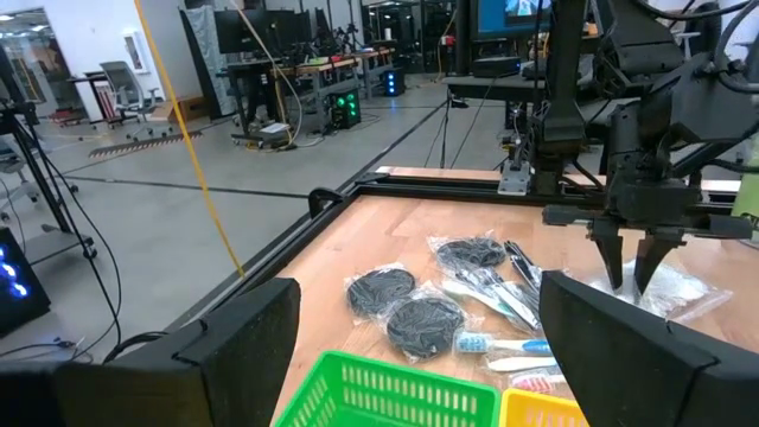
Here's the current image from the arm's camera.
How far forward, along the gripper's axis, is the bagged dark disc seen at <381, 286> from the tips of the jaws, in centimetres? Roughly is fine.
34 cm
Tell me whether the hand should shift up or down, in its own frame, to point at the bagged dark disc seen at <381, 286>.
Down
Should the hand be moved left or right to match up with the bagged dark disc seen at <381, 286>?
Left
